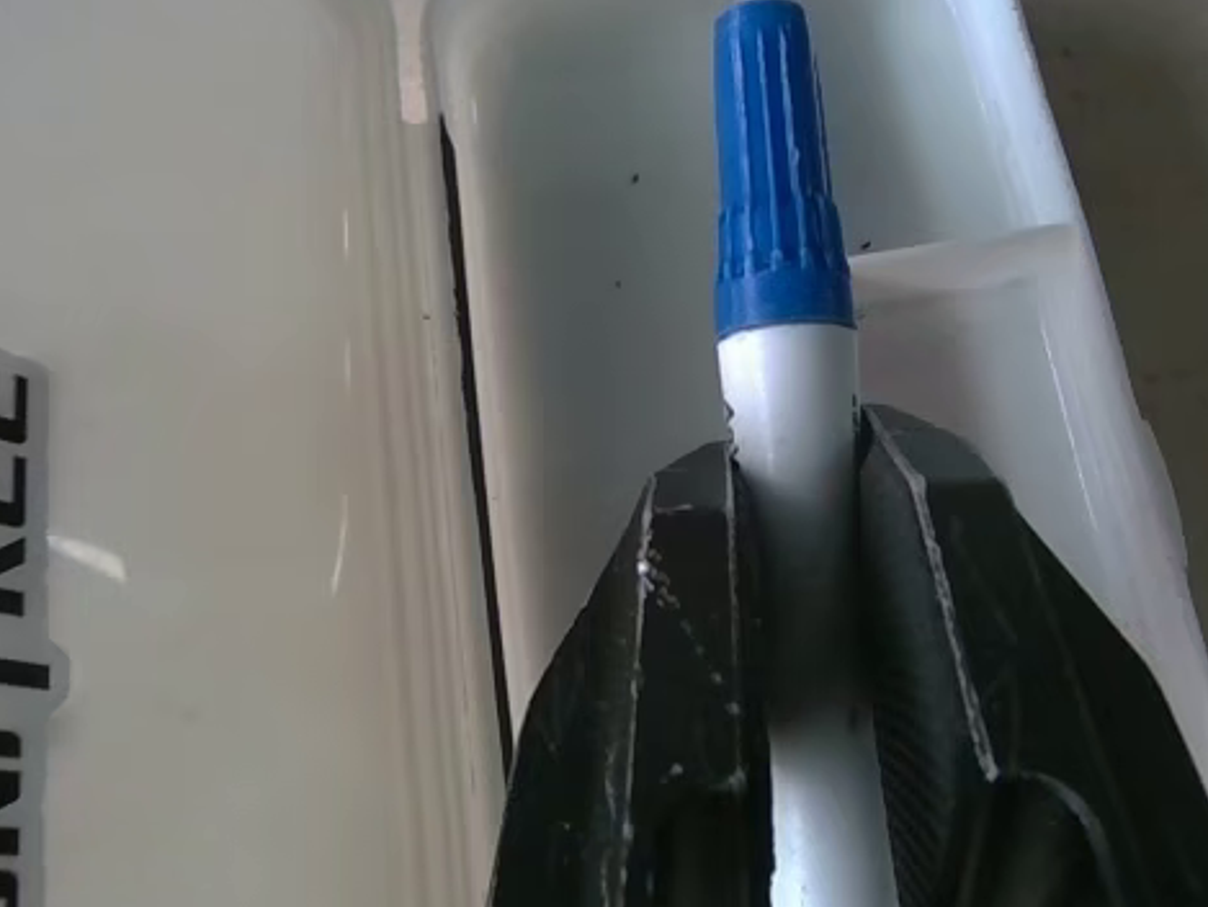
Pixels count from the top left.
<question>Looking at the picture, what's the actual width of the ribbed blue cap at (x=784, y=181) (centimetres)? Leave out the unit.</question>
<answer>1.1</answer>
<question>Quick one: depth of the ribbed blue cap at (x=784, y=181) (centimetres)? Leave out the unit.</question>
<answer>9.9</answer>
